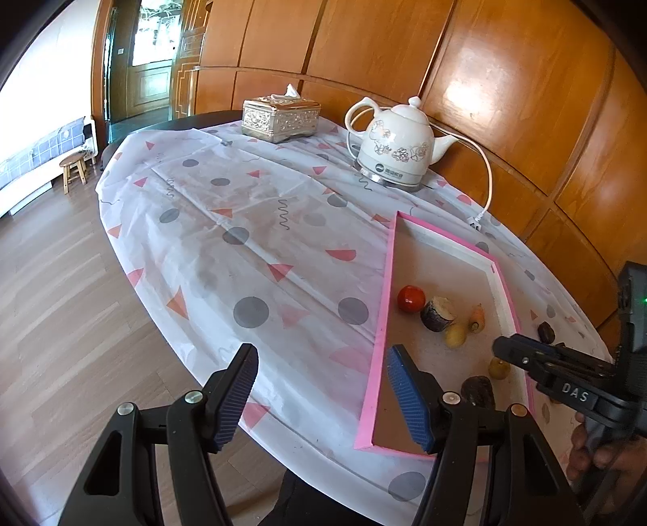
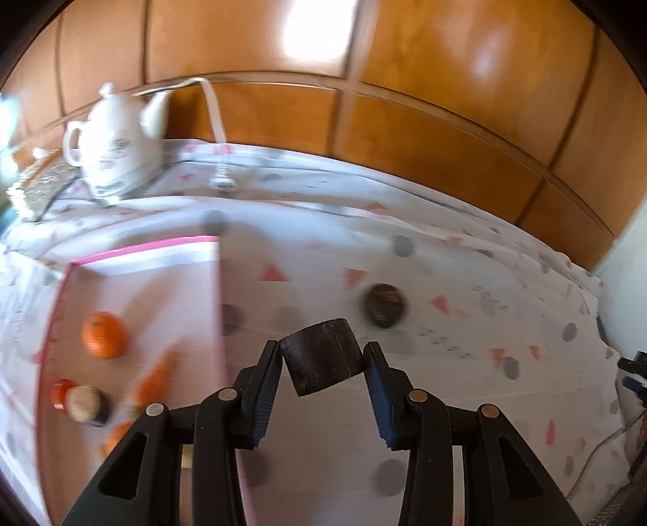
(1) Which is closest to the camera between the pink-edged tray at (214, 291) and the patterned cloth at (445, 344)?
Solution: The pink-edged tray.
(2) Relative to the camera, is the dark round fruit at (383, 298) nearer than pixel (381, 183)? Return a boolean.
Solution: True
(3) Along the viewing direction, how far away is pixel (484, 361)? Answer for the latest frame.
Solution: 217 mm.
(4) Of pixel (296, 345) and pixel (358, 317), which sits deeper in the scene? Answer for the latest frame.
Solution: Pixel (358, 317).
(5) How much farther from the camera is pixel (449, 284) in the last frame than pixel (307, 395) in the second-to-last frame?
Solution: 102 mm.
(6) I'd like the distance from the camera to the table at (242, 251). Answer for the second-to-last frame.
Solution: 252 mm.
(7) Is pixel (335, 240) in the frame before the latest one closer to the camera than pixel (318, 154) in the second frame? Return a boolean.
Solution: True
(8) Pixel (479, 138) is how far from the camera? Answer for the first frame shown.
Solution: 411 mm.
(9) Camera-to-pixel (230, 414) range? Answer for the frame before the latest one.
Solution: 74 mm.
